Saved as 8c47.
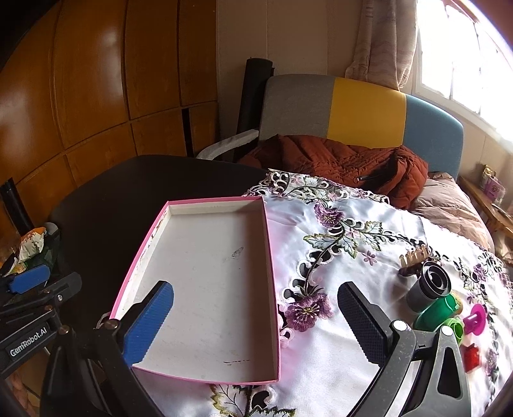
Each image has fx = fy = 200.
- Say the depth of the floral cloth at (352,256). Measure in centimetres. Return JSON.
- {"value_cm": 27.7}
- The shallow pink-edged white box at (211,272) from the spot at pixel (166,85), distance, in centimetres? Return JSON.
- {"value_cm": 114.2}
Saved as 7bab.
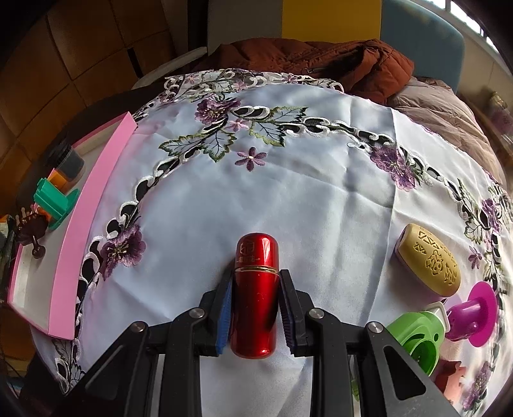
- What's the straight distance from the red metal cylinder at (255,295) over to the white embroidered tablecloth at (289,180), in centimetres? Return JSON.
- {"value_cm": 9.9}
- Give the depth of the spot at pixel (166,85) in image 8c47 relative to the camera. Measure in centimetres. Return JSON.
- {"value_cm": 84.6}
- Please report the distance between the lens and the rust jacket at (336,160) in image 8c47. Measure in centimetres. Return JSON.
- {"value_cm": 68.9}
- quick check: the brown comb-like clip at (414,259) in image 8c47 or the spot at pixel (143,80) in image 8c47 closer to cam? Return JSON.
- {"value": "brown comb-like clip at (414,259) in image 8c47"}
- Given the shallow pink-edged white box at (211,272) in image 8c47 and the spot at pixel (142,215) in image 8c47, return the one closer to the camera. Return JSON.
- {"value": "shallow pink-edged white box at (211,272) in image 8c47"}
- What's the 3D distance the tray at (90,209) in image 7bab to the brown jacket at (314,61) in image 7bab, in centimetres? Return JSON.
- {"value_cm": 56.3}
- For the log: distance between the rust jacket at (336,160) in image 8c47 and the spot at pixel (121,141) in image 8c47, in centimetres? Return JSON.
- {"value_cm": 100.6}
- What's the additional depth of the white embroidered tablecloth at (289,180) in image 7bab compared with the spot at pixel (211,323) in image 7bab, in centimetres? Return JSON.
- {"value_cm": 8.6}
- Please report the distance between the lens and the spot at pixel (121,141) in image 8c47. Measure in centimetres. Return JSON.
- {"value_cm": 76.0}
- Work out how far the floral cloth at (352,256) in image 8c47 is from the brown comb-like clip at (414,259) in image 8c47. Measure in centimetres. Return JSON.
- {"value_cm": 10.1}
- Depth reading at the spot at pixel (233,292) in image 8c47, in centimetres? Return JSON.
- {"value_cm": 23.3}
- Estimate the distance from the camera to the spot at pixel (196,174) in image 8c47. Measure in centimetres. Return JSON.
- {"value_cm": 53.1}
